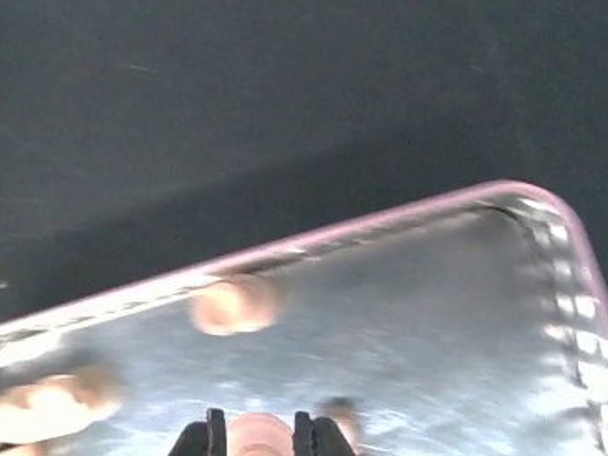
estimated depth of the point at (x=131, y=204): 20.0 cm
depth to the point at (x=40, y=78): 20.7 cm
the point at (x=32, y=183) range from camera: 20.5 cm
